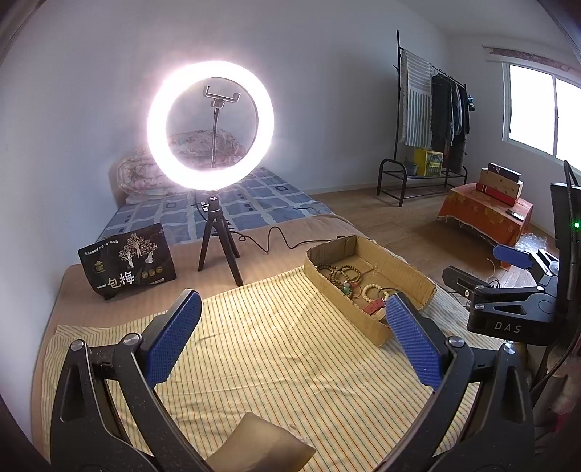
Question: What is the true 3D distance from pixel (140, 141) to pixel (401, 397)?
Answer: 179.1 cm

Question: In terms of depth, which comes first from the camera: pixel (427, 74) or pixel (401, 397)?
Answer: Pixel (401, 397)

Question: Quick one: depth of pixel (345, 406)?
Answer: 24.0 cm

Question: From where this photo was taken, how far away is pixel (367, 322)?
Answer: 33.4 cm

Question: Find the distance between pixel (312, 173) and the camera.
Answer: 198.4 cm

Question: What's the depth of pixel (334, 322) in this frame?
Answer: 38.8 cm

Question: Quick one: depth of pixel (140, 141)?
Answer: 121.6 cm

